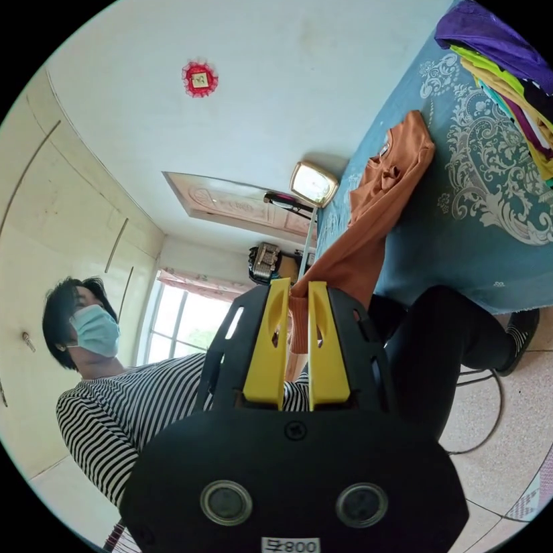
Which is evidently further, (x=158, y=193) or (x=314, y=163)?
(x=158, y=193)

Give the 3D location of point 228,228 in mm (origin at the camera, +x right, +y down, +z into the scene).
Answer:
(-598, -598, 2283)

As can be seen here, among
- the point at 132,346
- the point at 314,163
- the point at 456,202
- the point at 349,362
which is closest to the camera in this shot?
the point at 349,362

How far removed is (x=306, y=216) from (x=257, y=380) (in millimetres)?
1611

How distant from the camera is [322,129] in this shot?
779 millimetres

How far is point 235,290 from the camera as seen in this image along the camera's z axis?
2902mm

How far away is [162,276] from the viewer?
290.0 cm

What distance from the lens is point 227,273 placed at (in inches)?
117.35

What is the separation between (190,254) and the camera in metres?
3.02

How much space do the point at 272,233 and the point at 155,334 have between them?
2.78 metres

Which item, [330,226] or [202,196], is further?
[202,196]

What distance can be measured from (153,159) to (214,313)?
2.40 metres

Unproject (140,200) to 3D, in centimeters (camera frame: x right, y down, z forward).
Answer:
(-178.5, -99.2, 200.8)

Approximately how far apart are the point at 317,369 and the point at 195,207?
7.927ft

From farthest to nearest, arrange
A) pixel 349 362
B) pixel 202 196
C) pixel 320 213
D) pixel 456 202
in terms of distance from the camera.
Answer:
pixel 202 196 > pixel 320 213 > pixel 456 202 > pixel 349 362

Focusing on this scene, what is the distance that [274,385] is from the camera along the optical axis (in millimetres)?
61

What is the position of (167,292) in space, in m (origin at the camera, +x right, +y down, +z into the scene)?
(-1.984, 0.270, 3.143)

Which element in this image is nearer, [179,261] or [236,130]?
[236,130]

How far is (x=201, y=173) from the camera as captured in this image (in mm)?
1395

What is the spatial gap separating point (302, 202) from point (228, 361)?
4.987ft

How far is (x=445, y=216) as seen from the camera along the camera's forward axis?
23.2cm

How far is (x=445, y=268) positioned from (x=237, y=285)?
2.83 metres

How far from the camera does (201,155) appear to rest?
1.17m
